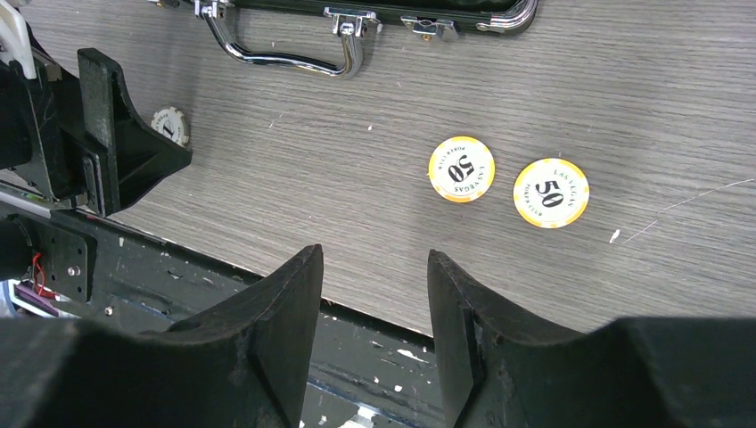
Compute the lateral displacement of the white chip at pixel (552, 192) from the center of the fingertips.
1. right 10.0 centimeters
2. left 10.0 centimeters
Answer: 1.
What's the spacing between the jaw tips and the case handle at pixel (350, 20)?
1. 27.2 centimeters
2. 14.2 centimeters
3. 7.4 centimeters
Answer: 2.
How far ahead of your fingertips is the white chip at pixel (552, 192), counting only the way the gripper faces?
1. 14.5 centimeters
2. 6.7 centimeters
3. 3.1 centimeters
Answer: 2.
